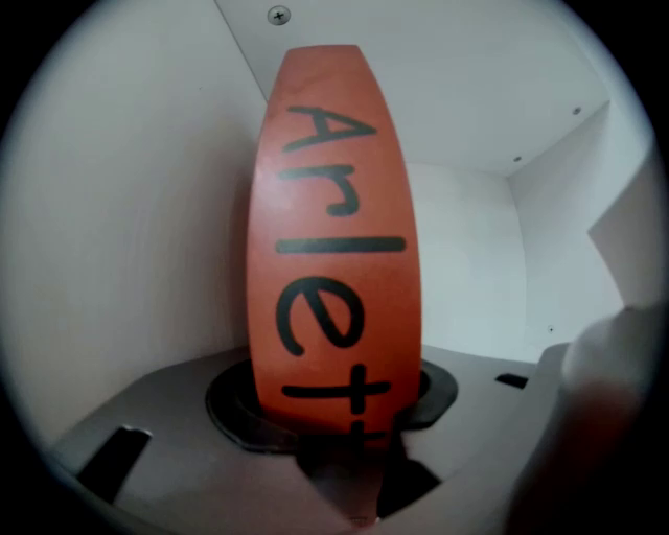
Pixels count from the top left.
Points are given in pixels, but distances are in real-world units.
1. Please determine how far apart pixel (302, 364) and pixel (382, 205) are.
about 7.5 cm
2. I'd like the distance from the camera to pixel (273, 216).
about 6.4 cm
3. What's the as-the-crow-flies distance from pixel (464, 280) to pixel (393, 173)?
about 20.2 cm
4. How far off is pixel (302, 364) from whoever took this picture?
about 5.9 cm
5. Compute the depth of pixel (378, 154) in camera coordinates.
about 6.5 cm
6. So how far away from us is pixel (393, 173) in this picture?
about 6.5 cm
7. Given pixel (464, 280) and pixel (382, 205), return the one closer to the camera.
pixel (382, 205)
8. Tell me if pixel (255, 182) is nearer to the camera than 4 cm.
no
